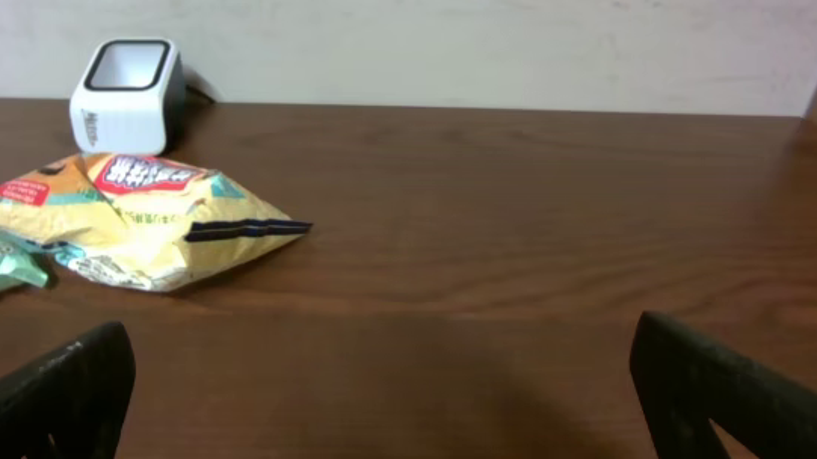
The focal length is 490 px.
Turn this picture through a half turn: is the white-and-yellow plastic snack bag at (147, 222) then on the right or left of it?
right
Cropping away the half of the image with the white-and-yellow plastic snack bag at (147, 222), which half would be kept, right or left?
right
